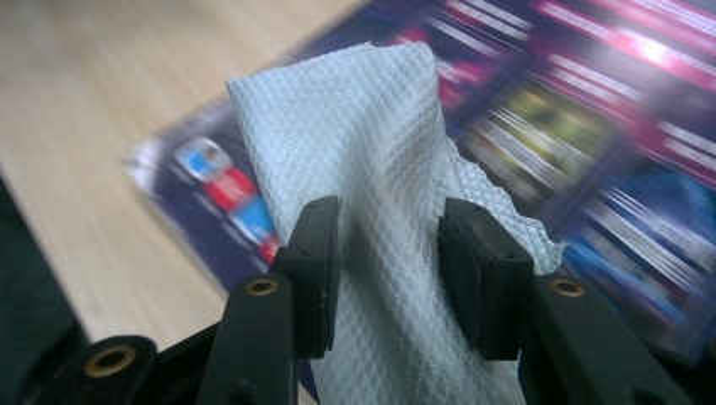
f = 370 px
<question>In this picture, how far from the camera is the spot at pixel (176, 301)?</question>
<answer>It's 4.6 inches away.</answer>
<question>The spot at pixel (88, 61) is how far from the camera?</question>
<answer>Estimated at 6.3 inches.</answer>
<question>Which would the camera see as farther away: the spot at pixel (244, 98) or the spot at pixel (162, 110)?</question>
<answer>I'd go with the spot at pixel (162, 110).</answer>
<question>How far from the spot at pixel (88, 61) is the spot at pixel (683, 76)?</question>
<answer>9.7 inches</answer>
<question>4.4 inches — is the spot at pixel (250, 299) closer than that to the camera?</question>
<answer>yes</answer>
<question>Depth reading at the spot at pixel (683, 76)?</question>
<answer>5.5 inches from the camera.</answer>
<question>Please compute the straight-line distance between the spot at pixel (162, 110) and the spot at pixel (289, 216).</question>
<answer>That's roughly 3.4 inches.</answer>
